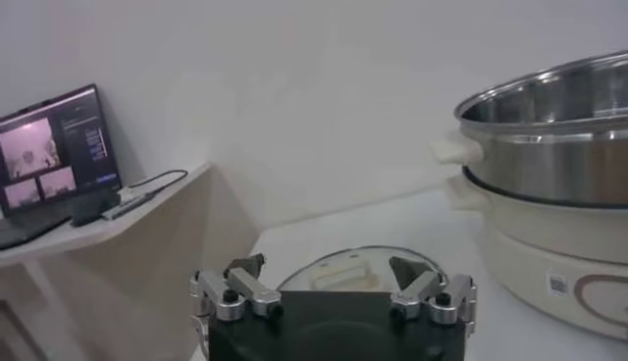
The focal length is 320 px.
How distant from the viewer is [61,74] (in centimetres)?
76.5

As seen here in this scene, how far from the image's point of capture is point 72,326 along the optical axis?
100.9 cm

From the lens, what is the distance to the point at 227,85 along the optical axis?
71.5 centimetres

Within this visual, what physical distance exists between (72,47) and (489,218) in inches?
36.33

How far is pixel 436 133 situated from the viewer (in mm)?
678

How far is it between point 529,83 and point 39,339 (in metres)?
1.484

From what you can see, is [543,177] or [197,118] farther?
[197,118]

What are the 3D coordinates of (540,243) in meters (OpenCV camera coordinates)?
(0.220, 0.060, 0.313)

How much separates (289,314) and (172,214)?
2.519ft

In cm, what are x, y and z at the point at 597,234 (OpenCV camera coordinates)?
(23.6, 4.4, 26.7)

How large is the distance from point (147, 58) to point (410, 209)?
0.666 m

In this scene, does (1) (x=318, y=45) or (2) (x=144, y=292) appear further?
(2) (x=144, y=292)

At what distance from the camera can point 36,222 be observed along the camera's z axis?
64.1cm

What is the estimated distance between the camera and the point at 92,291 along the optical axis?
0.953 metres

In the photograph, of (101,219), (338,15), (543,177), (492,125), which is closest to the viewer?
(543,177)

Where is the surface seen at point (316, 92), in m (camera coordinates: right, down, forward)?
(0.002, -0.191, 0.690)

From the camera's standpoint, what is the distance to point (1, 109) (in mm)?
818

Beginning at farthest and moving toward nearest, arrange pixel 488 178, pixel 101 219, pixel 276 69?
pixel 276 69
pixel 101 219
pixel 488 178

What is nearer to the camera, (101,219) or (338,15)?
(101,219)

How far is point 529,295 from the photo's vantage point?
13.72 inches

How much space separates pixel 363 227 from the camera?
64.9 centimetres

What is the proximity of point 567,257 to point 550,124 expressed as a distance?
0.131 metres

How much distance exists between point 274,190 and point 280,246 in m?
0.145
